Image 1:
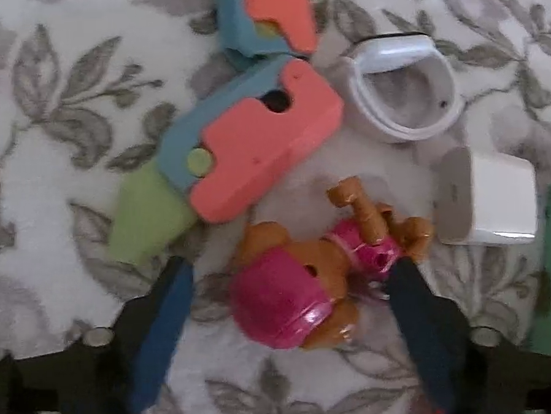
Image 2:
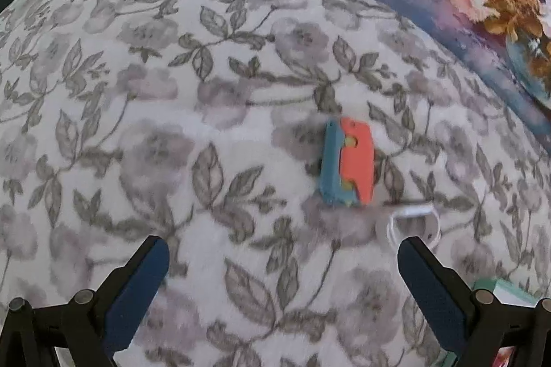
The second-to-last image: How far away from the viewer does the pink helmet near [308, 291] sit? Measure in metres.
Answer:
It's 0.106 m away.
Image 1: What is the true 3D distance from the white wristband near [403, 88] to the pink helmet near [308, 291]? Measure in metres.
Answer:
My estimate is 0.114 m.
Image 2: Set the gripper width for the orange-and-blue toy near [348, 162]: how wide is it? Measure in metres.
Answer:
Best guess: 0.043 m.
